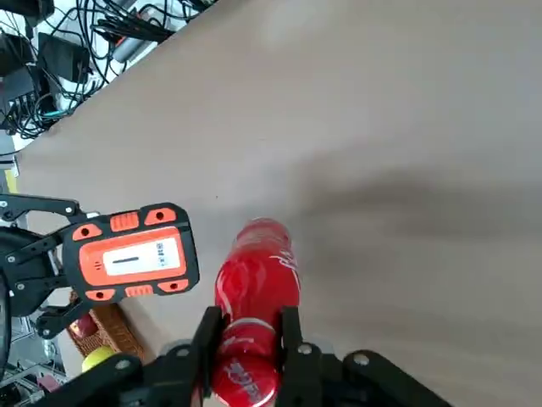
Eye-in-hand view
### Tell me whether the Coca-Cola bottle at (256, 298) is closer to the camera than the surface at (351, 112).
yes

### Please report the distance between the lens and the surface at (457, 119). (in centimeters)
34.8 cm

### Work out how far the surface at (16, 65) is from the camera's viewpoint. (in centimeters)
85.1 cm

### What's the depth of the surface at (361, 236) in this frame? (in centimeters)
43.0 cm

